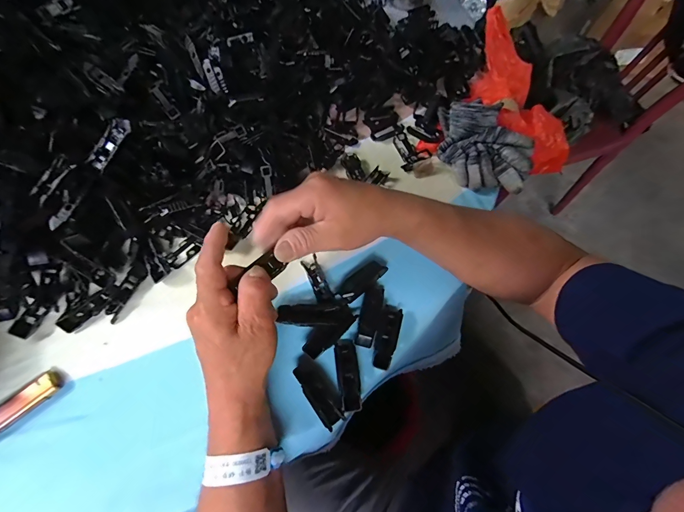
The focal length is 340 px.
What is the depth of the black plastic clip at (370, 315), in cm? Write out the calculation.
Edge pixels: (378, 283), (362, 346)
Physical size ~ 7.1 cm
Size in the image = sqrt((378 - 362)**2 + (346 - 283)**2) = 65 px
Depth = focal length * physical size / size in the image = 340 * 7.1 / 65 = 37.1 cm
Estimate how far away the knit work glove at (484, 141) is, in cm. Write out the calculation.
Edge pixels: (438, 148), (533, 147)
Physical size ~ 12.4 cm
Size in the image = sqrt((533 - 438)**2 + (148 - 147)**2) = 95 px
Depth = focal length * physical size / size in the image = 340 * 12.4 / 95 = 44.4 cm
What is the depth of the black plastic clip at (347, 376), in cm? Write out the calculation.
Edge pixels: (344, 339), (352, 413)
Physical size ~ 7.6 cm
Size in the image = sqrt((352 - 344)**2 + (413 - 339)**2) = 74 px
Depth = focal length * physical size / size in the image = 340 * 7.6 / 74 = 34.9 cm
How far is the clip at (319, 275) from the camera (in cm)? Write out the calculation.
Edge pixels: (312, 255), (332, 300)
Physical size ~ 5.6 cm
Size in the image = sqrt((332 - 312)**2 + (300 - 255)**2) = 49 px
Depth = focal length * physical size / size in the image = 340 * 5.6 / 49 = 38.9 cm
